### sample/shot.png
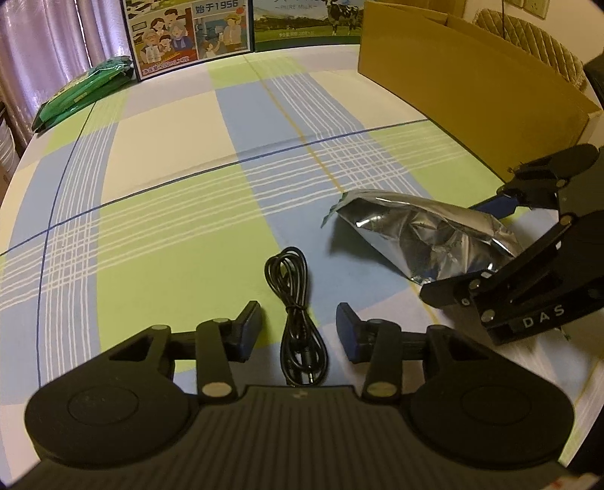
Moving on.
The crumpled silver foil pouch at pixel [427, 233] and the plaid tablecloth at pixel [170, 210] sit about twenty centimetres from each other.
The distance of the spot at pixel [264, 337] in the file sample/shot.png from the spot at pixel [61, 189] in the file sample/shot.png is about twenty-nine centimetres.
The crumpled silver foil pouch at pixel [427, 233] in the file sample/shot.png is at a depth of fifteen centimetres.
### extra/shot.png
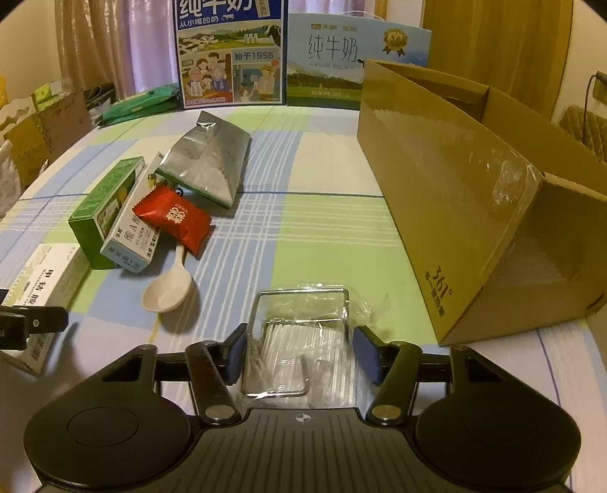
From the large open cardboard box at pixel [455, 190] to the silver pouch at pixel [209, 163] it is twenty-two centimetres.
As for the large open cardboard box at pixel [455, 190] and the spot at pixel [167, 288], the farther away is the spot at pixel [167, 288].
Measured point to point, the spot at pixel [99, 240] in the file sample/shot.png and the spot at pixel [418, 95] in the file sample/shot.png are forty centimetres apart.
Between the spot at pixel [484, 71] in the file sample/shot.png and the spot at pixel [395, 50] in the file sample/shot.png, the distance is fourteen centimetres.
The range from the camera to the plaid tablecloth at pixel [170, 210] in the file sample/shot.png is twenty-two centimetres.
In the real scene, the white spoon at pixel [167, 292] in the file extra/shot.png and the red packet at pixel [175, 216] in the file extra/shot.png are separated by six centimetres, point to point.
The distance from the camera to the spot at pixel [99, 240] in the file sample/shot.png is twenty centimetres.
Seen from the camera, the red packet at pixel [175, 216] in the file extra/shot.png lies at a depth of twenty-one centimetres.
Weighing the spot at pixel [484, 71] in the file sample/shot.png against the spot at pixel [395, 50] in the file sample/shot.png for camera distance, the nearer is the spot at pixel [484, 71] in the file sample/shot.png.
